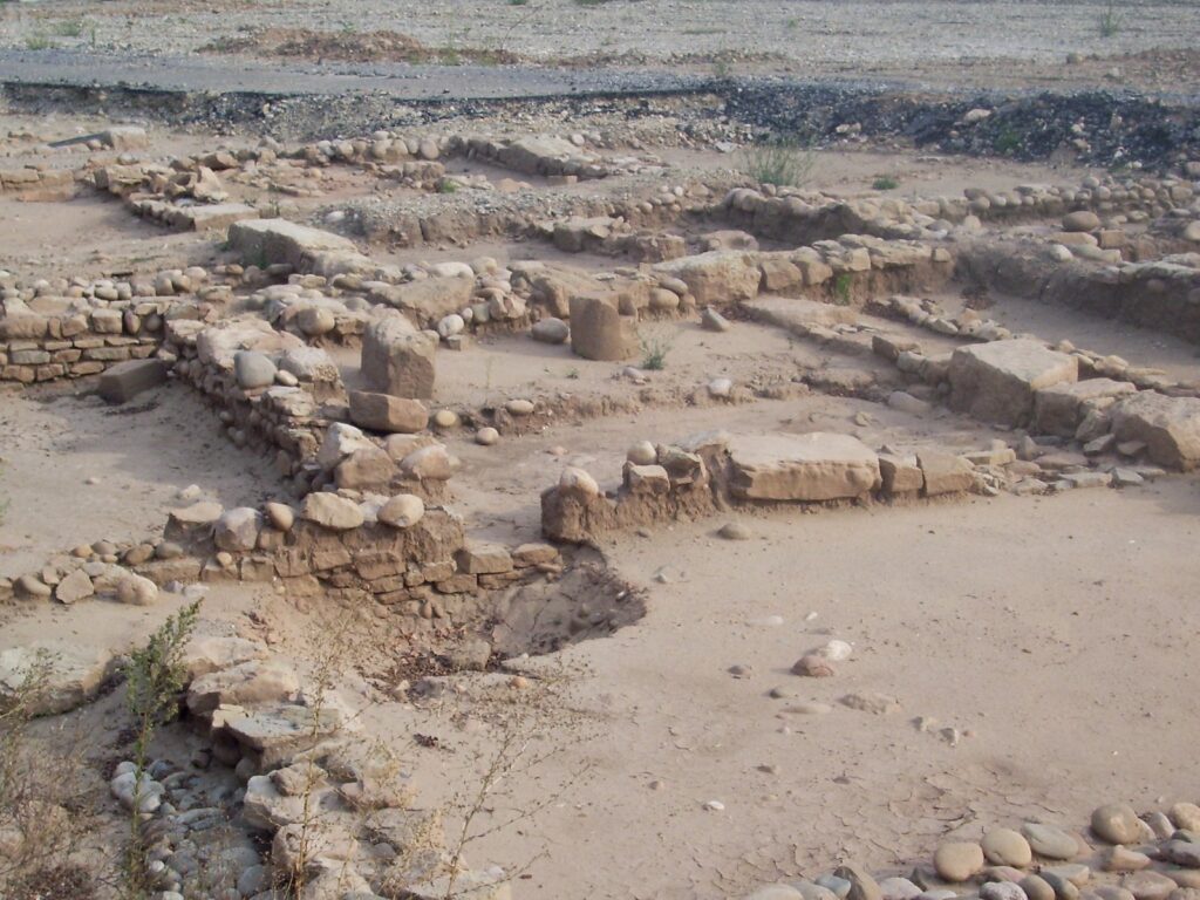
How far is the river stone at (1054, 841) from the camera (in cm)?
789.8
